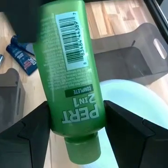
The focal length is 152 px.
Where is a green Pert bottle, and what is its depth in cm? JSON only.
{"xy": [68, 75], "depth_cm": 8.5}
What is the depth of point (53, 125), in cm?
9.5
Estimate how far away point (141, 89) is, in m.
0.160
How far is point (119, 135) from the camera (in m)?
0.082
